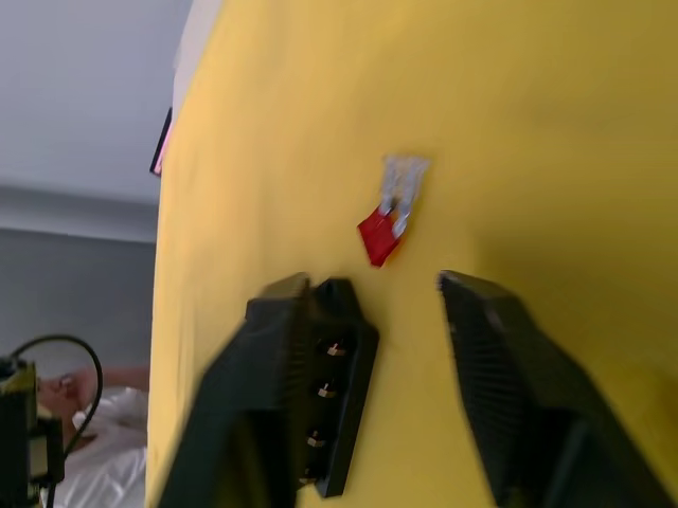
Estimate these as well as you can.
How far is the point at x=416, y=152 from where the picture was taken? A rough figure will do.
14 centimetres
Which sits in front relative to the camera, the point at x=356, y=350 or the point at x=602, y=92?
the point at x=602, y=92
Can you estimate how far the point at x=570, y=135 is from the point at x=602, y=92? A rough figure will do.
1 centimetre
Which is nearer to the camera, would you say: the point at x=474, y=406 or the point at x=489, y=240?
the point at x=474, y=406
Compute the depth of the point at x=570, y=135 in camera coordinates. A rough figure will do.
9 centimetres
please estimate depth for the point at x=367, y=427
A rough figure will do.
14 centimetres
